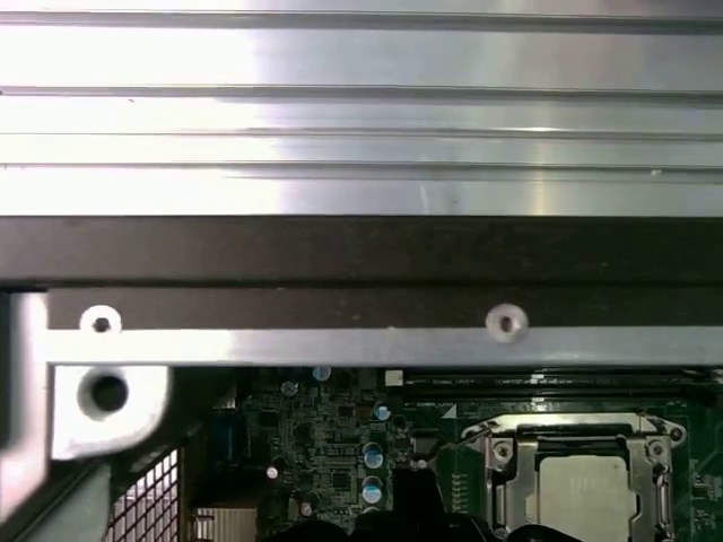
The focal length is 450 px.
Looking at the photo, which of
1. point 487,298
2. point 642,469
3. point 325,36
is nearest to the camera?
point 487,298

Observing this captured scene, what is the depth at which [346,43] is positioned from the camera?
0.725 ft

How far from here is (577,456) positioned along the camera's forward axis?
195mm

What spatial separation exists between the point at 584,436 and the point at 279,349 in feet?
0.62

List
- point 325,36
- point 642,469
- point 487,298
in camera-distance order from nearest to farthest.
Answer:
point 487,298
point 642,469
point 325,36

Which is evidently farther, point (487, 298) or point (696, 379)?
point (696, 379)

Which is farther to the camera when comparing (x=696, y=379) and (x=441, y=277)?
(x=696, y=379)

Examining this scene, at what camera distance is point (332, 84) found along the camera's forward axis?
22.0cm

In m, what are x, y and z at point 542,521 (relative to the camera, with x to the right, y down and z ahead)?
(0.079, 0.107, 0.194)

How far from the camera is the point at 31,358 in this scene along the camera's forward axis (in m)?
0.06

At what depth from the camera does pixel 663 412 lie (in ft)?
0.67

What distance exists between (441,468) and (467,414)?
0.087ft

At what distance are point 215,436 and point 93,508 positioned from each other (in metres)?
0.12

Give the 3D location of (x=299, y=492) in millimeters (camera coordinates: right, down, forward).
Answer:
(-28, 96, 198)

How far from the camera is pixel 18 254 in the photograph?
5.7cm

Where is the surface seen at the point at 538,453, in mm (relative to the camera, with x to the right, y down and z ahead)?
(78, 78, 196)

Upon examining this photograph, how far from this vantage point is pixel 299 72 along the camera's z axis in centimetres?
21.9

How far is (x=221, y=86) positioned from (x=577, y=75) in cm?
18.0

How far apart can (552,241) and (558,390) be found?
174mm

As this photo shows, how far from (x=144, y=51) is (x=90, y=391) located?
8.24 inches

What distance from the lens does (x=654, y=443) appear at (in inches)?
7.82

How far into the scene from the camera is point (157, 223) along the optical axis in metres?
0.06
